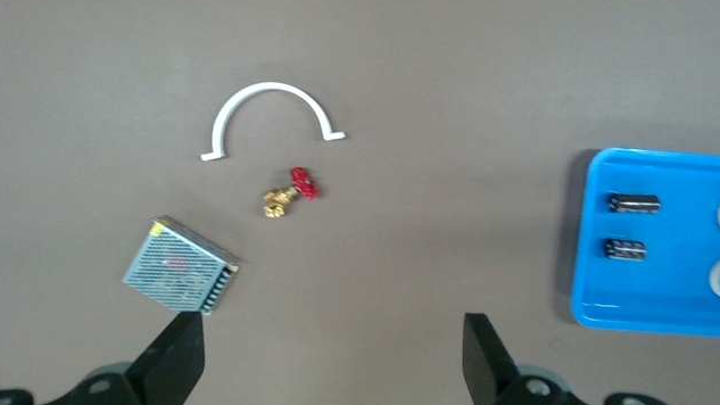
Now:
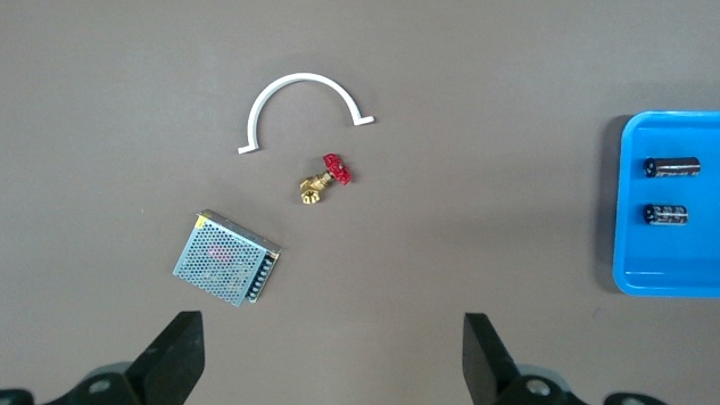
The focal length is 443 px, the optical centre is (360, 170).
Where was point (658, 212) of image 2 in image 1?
[617, 246]
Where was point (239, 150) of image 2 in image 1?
[203, 157]
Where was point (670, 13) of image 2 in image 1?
[641, 53]
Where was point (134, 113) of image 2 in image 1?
[94, 109]
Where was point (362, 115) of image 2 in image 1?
[333, 130]
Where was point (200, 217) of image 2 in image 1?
[157, 224]
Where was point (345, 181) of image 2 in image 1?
[311, 196]
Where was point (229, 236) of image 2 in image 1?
[186, 245]
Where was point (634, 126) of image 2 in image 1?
[600, 161]
